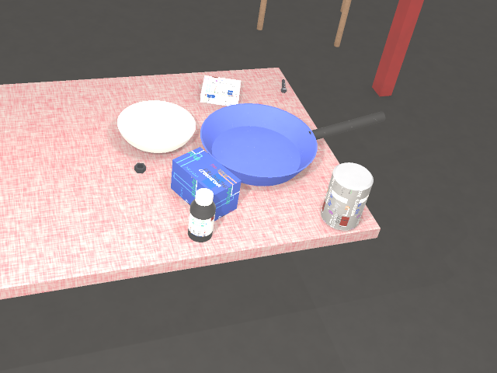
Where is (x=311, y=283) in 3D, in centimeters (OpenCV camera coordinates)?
(18.8, 29.1, 185.8)

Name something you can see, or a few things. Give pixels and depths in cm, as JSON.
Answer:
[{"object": "bottle", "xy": [202, 216], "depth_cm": 104.1}, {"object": "bowl", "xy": [156, 126], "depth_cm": 130.4}]

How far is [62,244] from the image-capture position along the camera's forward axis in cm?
104.1

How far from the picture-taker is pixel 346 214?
3.673 feet

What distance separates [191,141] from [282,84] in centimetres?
31.6

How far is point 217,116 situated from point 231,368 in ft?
2.28

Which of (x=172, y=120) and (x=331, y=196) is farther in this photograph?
(x=172, y=120)

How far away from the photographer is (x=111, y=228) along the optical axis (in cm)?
108.2

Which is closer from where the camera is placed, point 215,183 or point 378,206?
point 215,183

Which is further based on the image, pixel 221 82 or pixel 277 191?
pixel 221 82

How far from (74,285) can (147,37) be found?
197.0 centimetres

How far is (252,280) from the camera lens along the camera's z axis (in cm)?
183.5

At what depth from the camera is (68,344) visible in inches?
62.97

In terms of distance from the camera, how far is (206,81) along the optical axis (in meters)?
1.41

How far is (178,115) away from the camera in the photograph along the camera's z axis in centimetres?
130.5

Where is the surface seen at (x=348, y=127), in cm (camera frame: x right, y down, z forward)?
(21.1, -12.6, 130.8)

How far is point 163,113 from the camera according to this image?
131.1cm

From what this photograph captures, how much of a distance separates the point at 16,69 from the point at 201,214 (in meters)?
1.74
